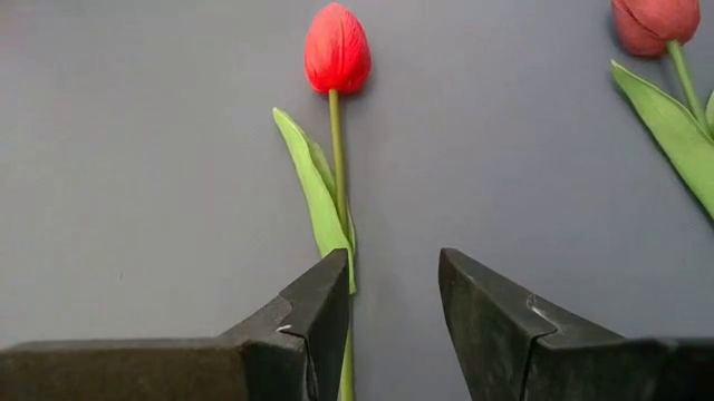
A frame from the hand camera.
If the camera pans right, will the leaf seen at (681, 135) drift toward the middle of the frame?
Yes
For a grab at the centre of this view, which way would the grab be too far relative to the leaf, right or left?
Left
